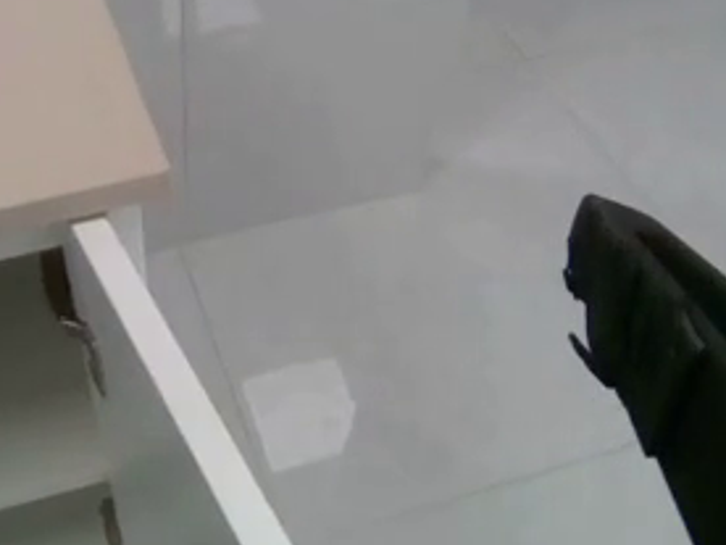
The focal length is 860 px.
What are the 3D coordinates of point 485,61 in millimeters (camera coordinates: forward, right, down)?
(1622, 215, -386)

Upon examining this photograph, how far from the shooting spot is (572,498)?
3.841ft

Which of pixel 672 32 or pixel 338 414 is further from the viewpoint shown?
pixel 672 32

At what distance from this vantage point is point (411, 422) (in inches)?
46.96

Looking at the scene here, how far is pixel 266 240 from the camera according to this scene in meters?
1.329

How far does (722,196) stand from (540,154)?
0.291 meters

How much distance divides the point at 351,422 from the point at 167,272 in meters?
0.354

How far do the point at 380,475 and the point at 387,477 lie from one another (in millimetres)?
10

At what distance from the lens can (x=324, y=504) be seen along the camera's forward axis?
1.113 m

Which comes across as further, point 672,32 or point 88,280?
point 672,32

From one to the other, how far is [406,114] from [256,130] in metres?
0.254

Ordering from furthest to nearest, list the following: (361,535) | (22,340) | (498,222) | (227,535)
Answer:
(498,222) > (361,535) > (22,340) > (227,535)

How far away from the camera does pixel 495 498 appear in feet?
3.786

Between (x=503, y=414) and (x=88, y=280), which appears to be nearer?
(x=88, y=280)

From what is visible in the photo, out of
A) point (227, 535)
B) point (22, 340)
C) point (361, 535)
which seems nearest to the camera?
point (227, 535)

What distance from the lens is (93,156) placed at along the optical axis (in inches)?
15.02

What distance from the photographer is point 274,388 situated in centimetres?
119.1

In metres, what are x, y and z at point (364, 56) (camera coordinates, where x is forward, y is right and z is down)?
(1.209, -0.002, -0.302)

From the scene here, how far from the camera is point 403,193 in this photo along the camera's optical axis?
1419 mm

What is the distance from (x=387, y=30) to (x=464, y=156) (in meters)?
0.341

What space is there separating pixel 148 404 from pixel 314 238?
38.24 inches

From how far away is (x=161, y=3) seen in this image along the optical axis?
0.981 metres

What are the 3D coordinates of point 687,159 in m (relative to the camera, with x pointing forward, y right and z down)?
(1.547, 0.530, -0.191)
